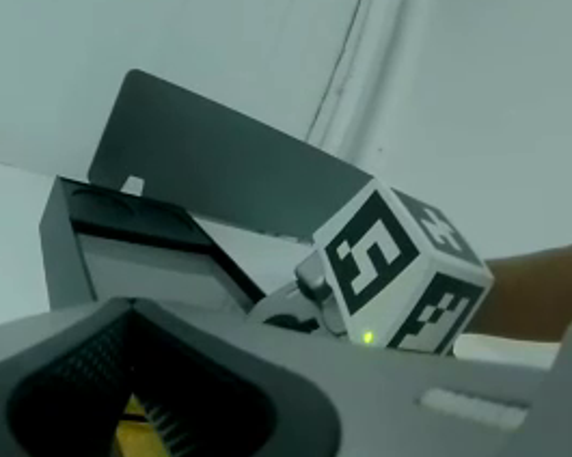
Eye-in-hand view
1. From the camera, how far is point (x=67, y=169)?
56.9cm
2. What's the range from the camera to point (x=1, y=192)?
34.7cm
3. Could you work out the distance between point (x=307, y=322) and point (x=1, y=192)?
43.6cm
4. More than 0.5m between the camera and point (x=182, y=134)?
Yes
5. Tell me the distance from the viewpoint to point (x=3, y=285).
23.4cm
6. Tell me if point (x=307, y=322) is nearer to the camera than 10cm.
No
